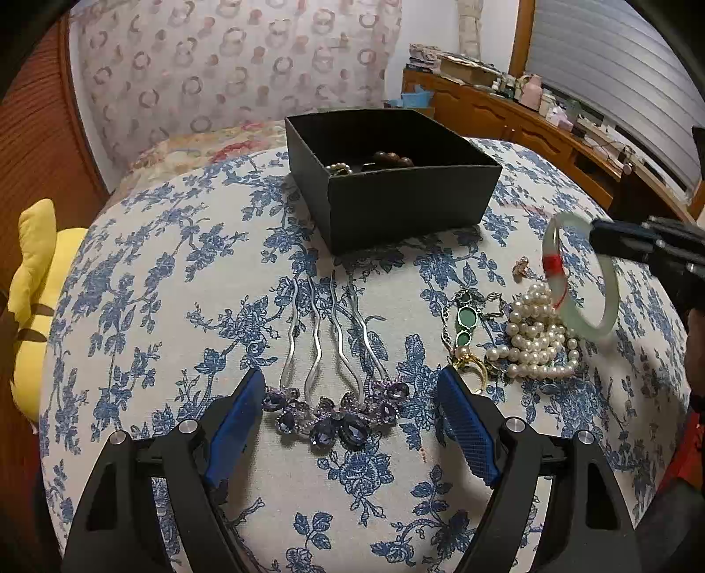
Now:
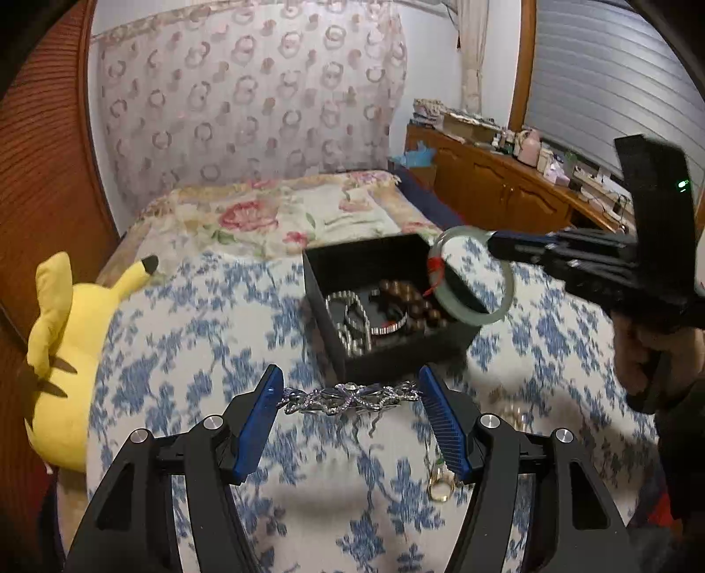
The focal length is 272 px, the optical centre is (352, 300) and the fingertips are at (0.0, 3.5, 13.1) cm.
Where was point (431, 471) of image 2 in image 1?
[453, 351]
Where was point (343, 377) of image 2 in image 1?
[328, 238]
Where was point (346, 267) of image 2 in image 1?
[337, 135]
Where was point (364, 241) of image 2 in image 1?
[358, 110]
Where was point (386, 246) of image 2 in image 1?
[383, 118]
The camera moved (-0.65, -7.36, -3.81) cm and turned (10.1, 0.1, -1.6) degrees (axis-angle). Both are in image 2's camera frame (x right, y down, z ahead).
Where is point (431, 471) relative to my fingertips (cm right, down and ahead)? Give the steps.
Same point in image 1: (453, 351)
Lens distortion: too large to triangulate
Estimated depth: about 16.6 cm
Right of the camera: about 5.8 cm
Down from the camera: about 12.6 cm
From the fingertips = (right, down, depth) - fingertips = (5.8, 12.6, 16.6) - (0.0, 3.5, 13.1) = (5.8, 9.1, 3.5) cm
Between the fingers? no
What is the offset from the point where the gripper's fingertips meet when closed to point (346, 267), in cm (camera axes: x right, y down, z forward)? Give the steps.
Same point in image 1: (337, 135)
Lens distortion: too large to triangulate
Estimated depth: about 27.8 cm
Right of the camera = (x - centre x) * depth / focal length = (346 - 352) * 27.8 / 272 = -0.6 cm
Down from the camera = (y - centre y) * depth / focal length = (267 - 300) * 27.8 / 272 = -3.4 cm
From the fingertips = (right, down, depth) - fingertips = (-0.6, -3.4, 27.8) - (0.0, 3.5, 13.1) = (-0.6, -6.9, 14.7) cm
Between the fingers? no
